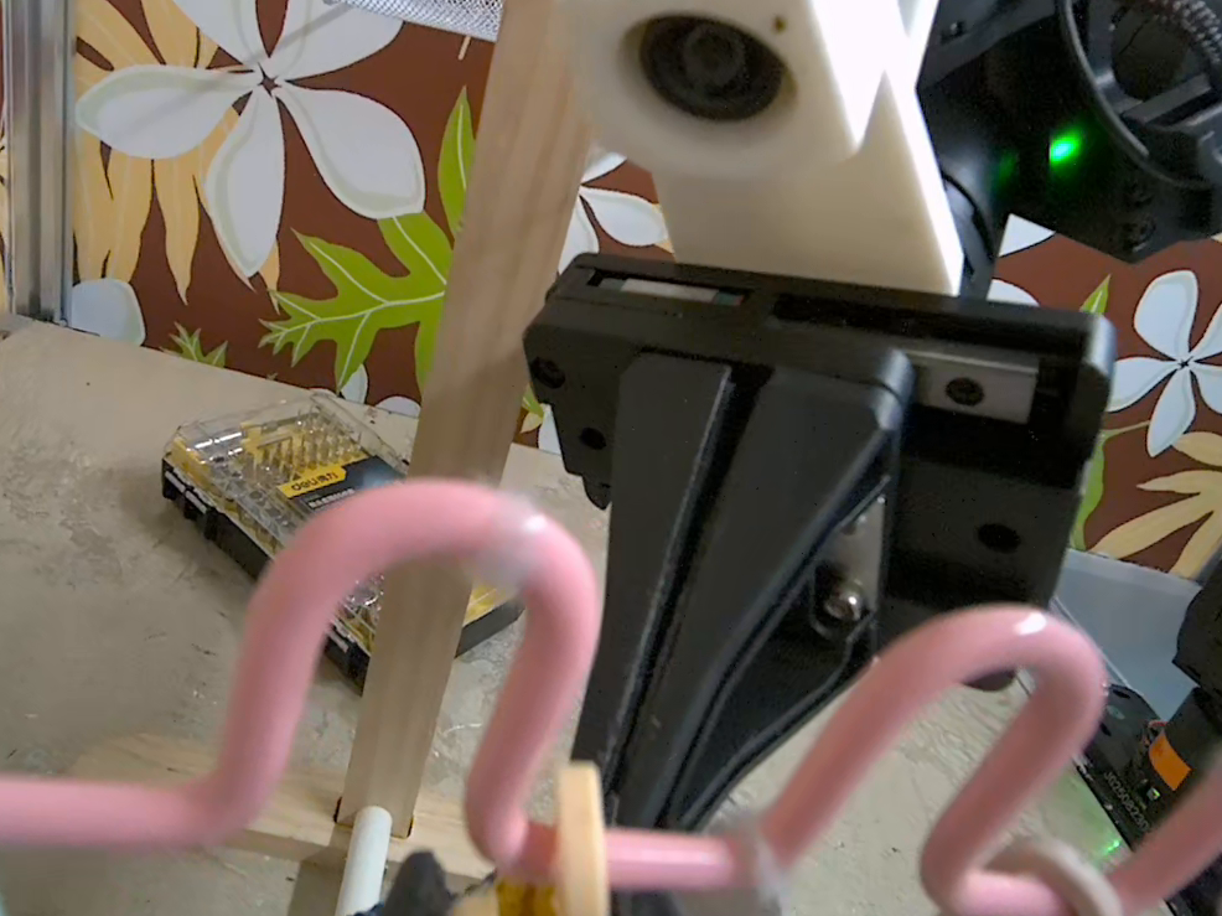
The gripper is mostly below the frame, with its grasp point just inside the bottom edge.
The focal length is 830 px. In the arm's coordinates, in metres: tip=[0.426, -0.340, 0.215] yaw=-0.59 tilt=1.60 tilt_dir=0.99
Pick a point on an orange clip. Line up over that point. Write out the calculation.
Orange clip: at (578, 854)
Spot straight below the gripper: below the image
Error right in the image ≈ -0.002 m
Error up in the image ≈ -0.013 m (measured parallel to the ground, though from here the point appears above the landing spot)
Image right, in the arm's axes = (cos(yaw), sin(yaw)) = (cos(-0.59), sin(-0.59)) = (0.831, -0.556)
Image up, in the arm's axes = (-sin(yaw), cos(yaw)) = (0.556, 0.831)
Move = error right × image right + error up × image up = -0.002 × (0.831, -0.556) + (-0.013) × (0.556, 0.831) = (-0.009, -0.010) m
Target = tip + move = (0.426, -0.340) + (-0.009, -0.010) = (0.417, -0.350) m
Distance to move = √((-0.009)² + (-0.010)²) = 0.013 m
Already lined up (within 0.02 m)? 0.013 < 0.02, so yes
